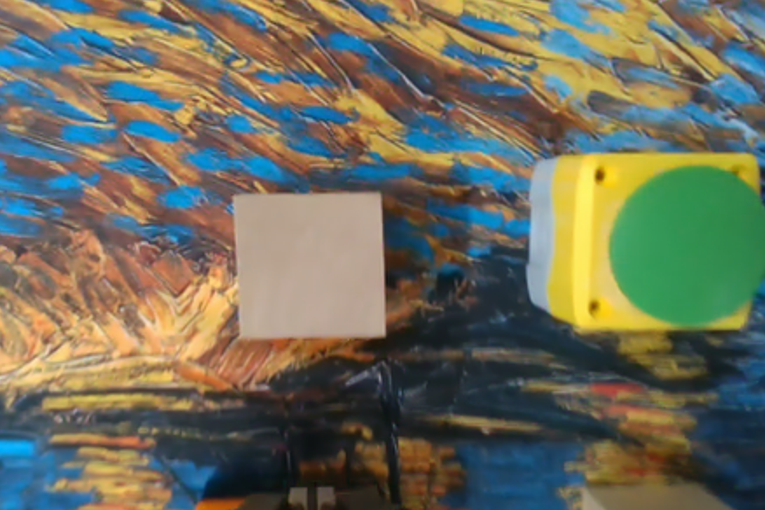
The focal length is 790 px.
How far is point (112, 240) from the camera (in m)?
0.37
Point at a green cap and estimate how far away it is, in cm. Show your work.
Position in the image: (692, 229)
Edges: (690, 166), (690, 325)
Apparent size = 325 - 166 = 159 px
True size ~ 5.9 cm
Depth = focal length * true size / apparent size = 790 * 5.9 / 159 = 29.3 cm
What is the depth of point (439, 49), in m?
0.36
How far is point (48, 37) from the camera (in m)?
0.35
